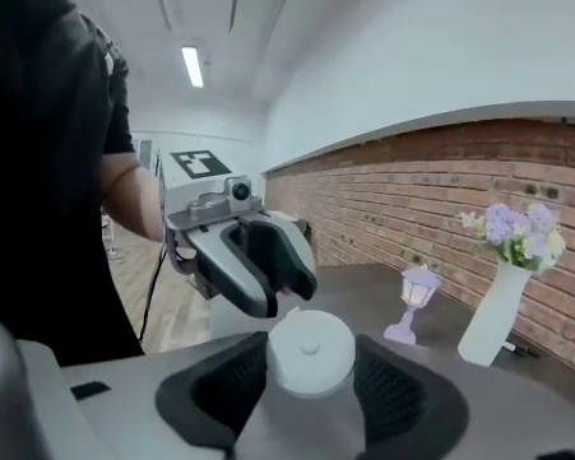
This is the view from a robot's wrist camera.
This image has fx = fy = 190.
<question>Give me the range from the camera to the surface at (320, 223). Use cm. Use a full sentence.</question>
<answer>Measured from the camera, the surface at (320, 223) is 168 centimeters away.</answer>
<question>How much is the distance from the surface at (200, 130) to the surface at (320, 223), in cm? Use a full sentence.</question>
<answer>The distance from the surface at (200, 130) to the surface at (320, 223) is 376 centimeters.</answer>
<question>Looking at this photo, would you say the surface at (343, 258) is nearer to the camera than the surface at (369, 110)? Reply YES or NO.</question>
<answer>NO</answer>
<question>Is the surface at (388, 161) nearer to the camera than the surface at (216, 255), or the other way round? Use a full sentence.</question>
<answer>Of the surface at (216, 255) and the surface at (388, 161), the shallower in depth is the surface at (216, 255).</answer>
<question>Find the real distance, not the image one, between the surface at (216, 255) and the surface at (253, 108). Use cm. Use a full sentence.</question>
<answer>The actual distance between the surface at (216, 255) and the surface at (253, 108) is close to 490 centimeters.</answer>
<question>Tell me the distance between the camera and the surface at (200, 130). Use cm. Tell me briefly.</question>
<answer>The depth at the surface at (200, 130) is 387 centimeters.</answer>
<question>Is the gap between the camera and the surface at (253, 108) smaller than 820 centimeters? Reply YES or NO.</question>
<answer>YES</answer>
